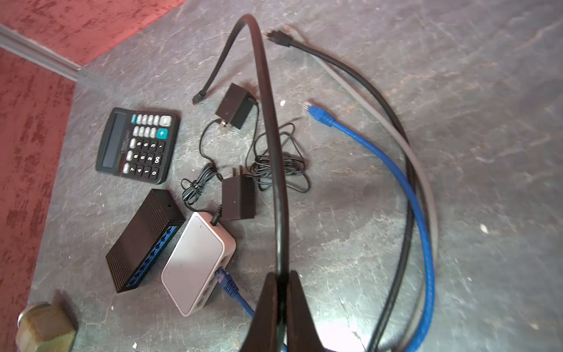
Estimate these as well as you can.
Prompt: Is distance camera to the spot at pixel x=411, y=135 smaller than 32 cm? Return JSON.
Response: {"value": true}

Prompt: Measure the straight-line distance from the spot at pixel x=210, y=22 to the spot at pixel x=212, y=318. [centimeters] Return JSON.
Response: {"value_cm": 45.2}

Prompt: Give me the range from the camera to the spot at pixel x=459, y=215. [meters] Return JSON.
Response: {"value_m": 0.171}

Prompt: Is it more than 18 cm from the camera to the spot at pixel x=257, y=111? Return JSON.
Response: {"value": true}

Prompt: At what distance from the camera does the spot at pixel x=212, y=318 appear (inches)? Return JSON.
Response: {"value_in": 9.9}

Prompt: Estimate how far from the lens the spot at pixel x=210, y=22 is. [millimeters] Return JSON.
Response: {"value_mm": 368}

